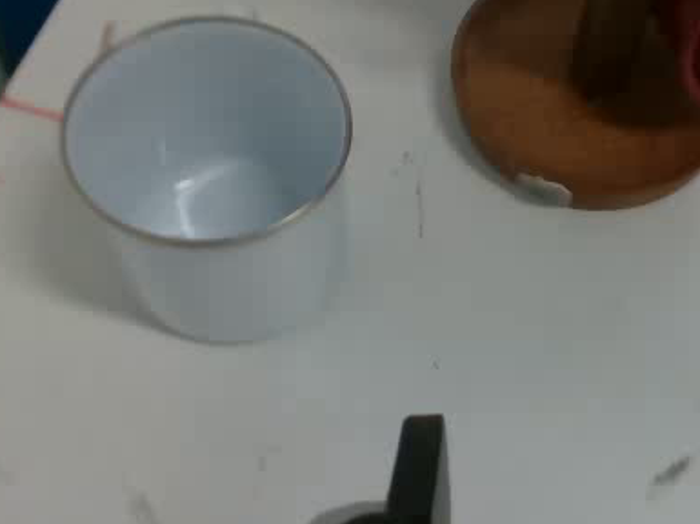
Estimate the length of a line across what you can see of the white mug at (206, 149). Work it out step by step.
True size ≈ 13.7 cm
Endpoints: (206, 17), (206, 341)
Apparent size = 341 - 17 = 324 px
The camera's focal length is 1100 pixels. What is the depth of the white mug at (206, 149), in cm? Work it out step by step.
Depth = focal length · true size / apparent size = 1100 · 13.7 / 324 = 46.5 cm
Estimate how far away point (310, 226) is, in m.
0.439
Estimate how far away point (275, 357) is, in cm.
49.2
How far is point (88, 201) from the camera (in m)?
0.416
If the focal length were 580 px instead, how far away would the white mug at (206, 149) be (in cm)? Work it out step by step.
Depth = focal length · true size / apparent size = 580 · 13.7 / 324 = 24.5 cm
